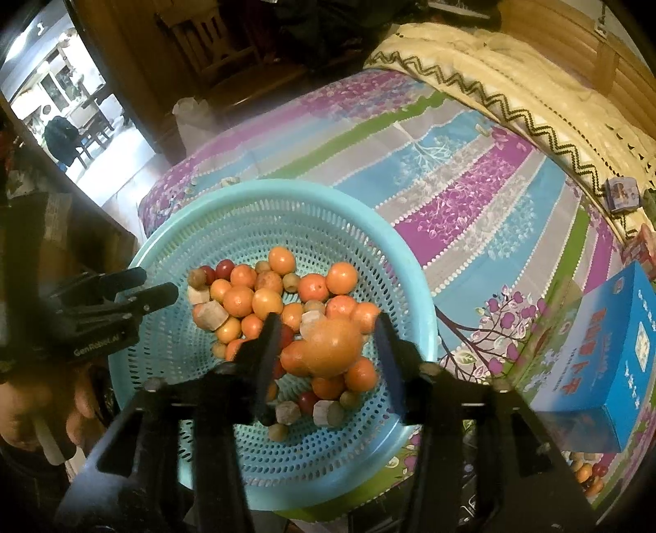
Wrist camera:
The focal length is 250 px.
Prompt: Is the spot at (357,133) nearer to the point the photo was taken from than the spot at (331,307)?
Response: No.

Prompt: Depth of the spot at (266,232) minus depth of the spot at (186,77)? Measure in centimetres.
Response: -51.4 cm.

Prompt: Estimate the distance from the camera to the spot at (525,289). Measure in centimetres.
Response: 28.5 cm.

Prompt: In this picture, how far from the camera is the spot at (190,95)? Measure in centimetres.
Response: 93.3 cm.

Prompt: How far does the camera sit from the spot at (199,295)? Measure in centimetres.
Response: 30.3 cm.

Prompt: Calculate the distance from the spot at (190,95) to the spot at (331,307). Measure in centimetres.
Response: 129.4 cm.

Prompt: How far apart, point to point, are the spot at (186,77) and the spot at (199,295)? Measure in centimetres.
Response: 120.4 cm.

